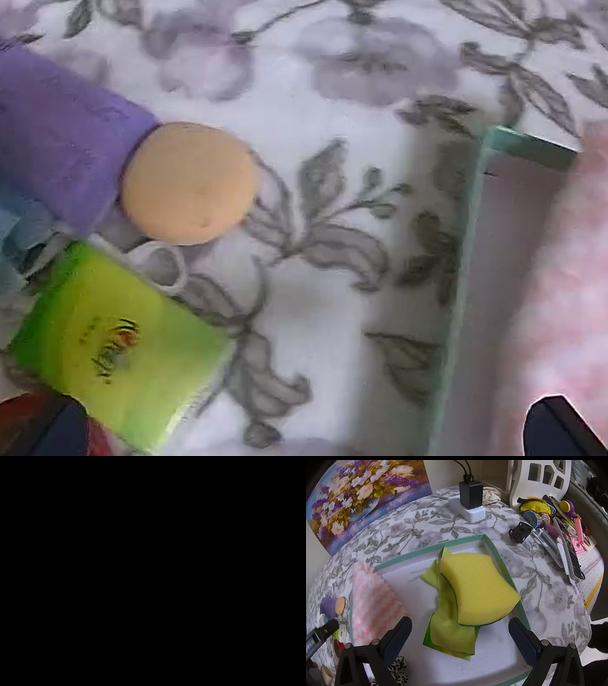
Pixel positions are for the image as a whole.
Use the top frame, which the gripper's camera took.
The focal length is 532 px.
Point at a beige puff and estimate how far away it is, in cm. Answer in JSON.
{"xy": [190, 196], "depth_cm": 18.7}
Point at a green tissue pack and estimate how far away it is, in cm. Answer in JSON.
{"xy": [121, 349], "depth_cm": 15.7}
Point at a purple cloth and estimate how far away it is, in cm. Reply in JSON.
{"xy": [30, 133], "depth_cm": 17.2}
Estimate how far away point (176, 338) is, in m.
0.160
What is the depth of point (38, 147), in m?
0.173
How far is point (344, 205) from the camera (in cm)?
20.6
